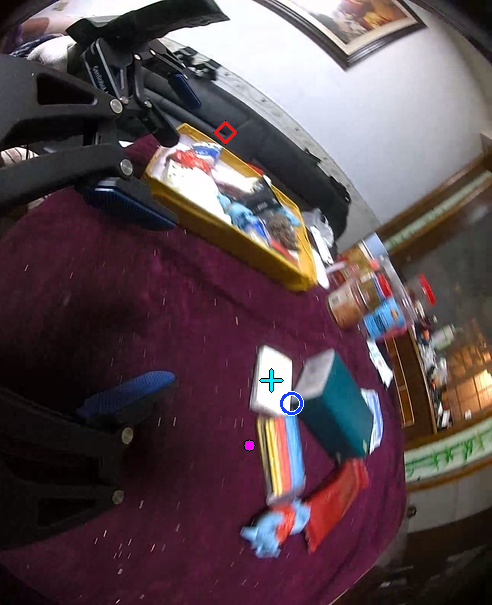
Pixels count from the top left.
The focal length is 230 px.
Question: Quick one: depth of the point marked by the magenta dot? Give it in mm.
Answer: 191

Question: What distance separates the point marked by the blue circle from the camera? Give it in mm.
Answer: 249

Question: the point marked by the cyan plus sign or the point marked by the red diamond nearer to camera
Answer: point marked by the cyan plus sign

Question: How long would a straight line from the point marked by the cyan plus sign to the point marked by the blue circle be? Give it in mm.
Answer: 49

